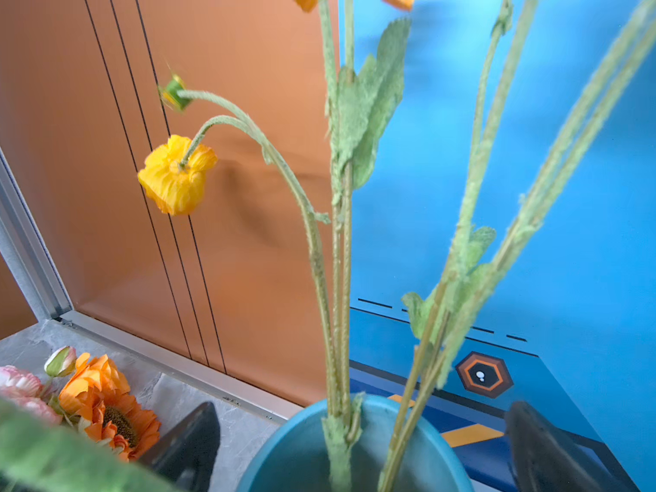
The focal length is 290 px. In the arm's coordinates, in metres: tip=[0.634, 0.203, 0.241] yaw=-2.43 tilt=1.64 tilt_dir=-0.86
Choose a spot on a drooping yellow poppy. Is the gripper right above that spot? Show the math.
Drooping yellow poppy: at (178, 175)
Spot straight below the gripper: (359, 490)
Error right in the image ≈ -0.143 m
Error up in the image ≈ 0.166 m
Image right, in the arm's axes = (cos(yaw), sin(yaw)) = (cos(-2.43), sin(-2.43)) = (-0.757, -0.653)
Image up, in the arm's axes = (-sin(yaw), cos(yaw)) = (0.653, -0.757)
Move = error right × image right + error up × image up = -0.143 × (-0.757, -0.653) + 0.166 × (0.653, -0.757) = (0.217, -0.032) m
Goal = tip + move = (0.634, 0.203) + (0.217, -0.032) = (0.851, 0.171) m
Length of the move = √(0.217² + (-0.032)²) = 0.219 m
Lined up (within 0.02 m)? 0.219 ≥ 0.02, so no
